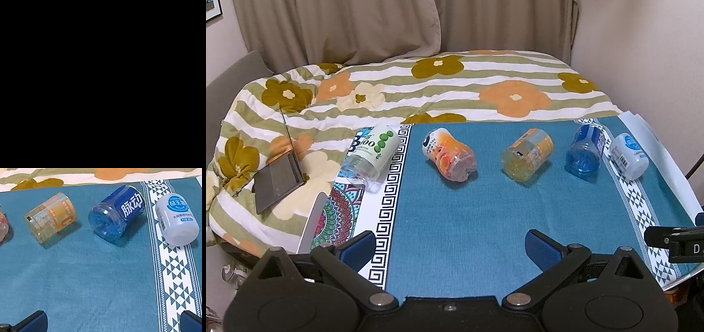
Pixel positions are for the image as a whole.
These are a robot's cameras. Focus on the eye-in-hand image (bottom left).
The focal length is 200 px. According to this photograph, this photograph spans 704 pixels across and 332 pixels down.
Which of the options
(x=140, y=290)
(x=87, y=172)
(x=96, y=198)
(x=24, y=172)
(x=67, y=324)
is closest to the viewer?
(x=67, y=324)

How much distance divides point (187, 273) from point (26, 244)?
287mm

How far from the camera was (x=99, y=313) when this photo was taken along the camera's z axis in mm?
285

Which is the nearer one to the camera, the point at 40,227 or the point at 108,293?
the point at 108,293

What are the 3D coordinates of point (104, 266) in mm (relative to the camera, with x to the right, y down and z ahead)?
(6, 26, 332)

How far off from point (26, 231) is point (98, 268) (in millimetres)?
170

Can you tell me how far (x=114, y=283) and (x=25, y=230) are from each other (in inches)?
8.23

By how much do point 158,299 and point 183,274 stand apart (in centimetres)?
6.1

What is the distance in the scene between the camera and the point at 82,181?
78.2 centimetres

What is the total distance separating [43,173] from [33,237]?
0.573 m

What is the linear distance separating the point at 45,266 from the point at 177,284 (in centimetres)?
21.6

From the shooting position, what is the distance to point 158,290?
0.299 m

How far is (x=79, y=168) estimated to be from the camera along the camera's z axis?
83.8cm

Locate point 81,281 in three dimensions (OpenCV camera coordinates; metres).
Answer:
(-0.030, 0.048, 0.319)

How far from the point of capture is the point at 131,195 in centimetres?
34.0

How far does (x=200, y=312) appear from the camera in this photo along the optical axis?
270 millimetres

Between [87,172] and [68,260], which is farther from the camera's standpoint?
[87,172]

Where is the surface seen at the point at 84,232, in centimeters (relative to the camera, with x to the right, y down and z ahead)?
(-2.9, -3.2, 37.6)

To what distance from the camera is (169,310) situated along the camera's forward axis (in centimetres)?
27.8

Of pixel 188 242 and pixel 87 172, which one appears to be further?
pixel 87 172

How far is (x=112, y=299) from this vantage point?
0.974 feet

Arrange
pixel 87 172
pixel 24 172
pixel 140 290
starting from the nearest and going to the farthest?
pixel 140 290
pixel 87 172
pixel 24 172

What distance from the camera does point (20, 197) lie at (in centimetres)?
46.2
